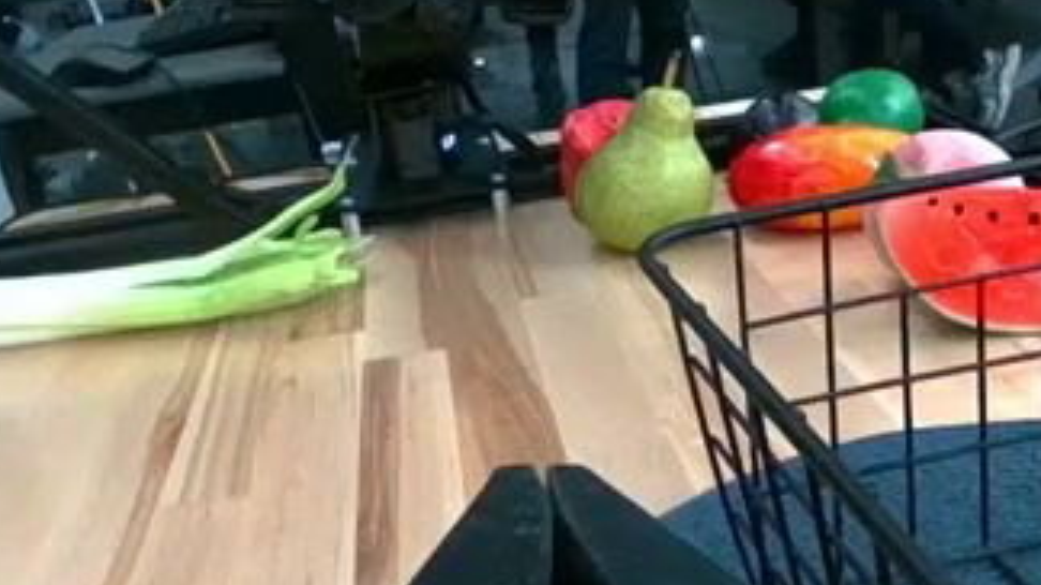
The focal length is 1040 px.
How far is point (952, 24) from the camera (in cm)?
312.3
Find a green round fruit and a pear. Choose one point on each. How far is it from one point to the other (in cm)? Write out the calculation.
Green round fruit: pixel (875, 101), depth ≈ 67.5 cm
Pear: pixel (647, 181), depth ≈ 59.7 cm
Gap in the image plane ≈ 17.5 cm
Depth gap = 67.5 − 59.7 = 7.8 cm
Distance = √(gap in the image plane² + depth gap²) = √(17.5² + 7.8²) = 19.2 cm
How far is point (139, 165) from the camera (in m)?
0.725
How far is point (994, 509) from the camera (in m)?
0.362
